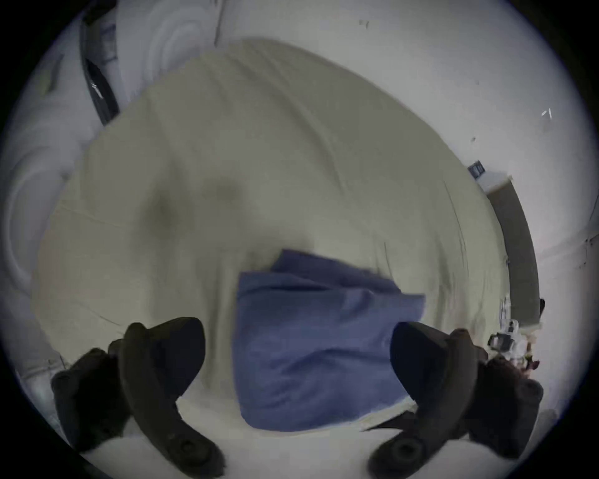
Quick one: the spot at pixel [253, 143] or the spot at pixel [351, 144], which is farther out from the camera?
the spot at pixel [351, 144]

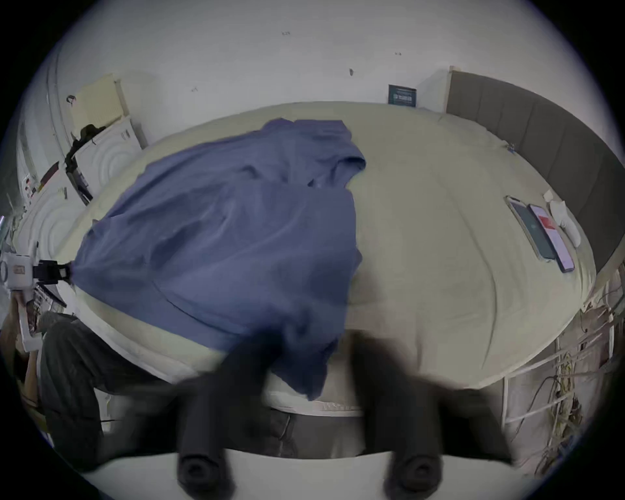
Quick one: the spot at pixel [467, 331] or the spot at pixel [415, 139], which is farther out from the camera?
the spot at pixel [415, 139]

